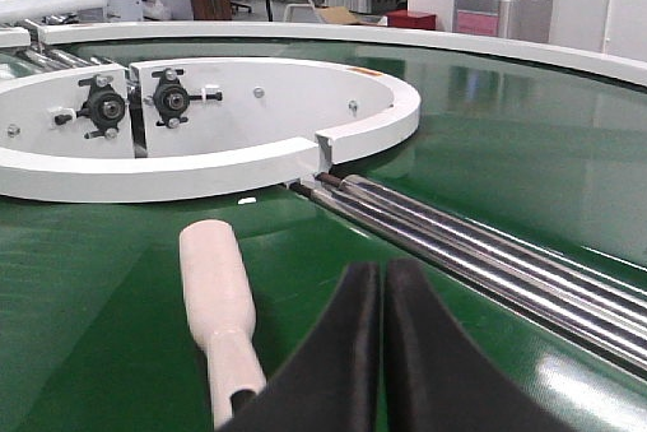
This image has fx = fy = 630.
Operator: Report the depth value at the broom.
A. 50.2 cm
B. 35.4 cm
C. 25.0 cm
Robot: B.
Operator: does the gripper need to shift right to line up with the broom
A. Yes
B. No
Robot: B.
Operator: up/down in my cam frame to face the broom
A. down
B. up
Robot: A.
